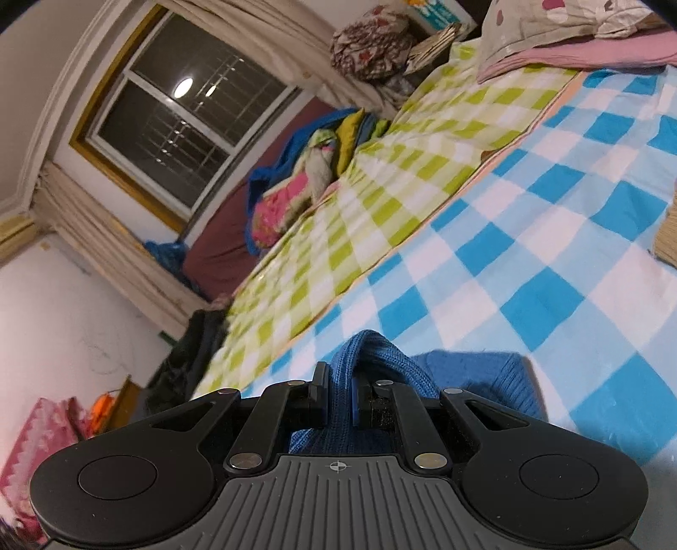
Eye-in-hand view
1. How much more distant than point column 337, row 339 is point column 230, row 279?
Around 178.2 centimetres
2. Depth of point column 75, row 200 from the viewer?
Around 180.0 centimetres
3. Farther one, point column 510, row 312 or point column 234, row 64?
Point column 234, row 64
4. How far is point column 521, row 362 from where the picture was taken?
Around 18.1 centimetres
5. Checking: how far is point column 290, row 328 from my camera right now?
Around 54.8 centimetres
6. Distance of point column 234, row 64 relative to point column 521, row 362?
Around 245.3 centimetres
